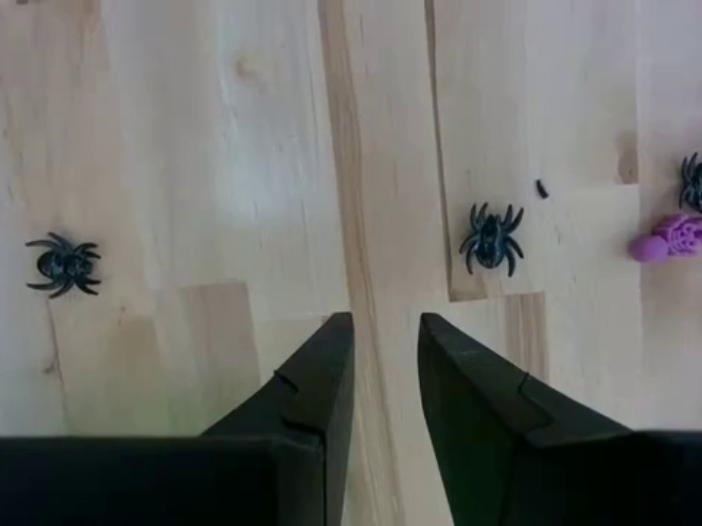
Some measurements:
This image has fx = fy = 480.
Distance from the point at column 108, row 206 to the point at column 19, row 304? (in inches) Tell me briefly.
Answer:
Approximately 2.3 inches.
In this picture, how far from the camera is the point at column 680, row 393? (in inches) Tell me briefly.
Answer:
8.6 inches from the camera.
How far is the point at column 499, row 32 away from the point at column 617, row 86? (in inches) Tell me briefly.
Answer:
~2.2 inches
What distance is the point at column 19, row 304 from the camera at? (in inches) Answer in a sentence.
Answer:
I'd say 8.0 inches.
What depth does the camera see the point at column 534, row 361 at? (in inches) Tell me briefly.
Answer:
Roughly 8.4 inches.
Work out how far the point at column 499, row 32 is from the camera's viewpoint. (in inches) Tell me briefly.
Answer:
About 7.6 inches from the camera.
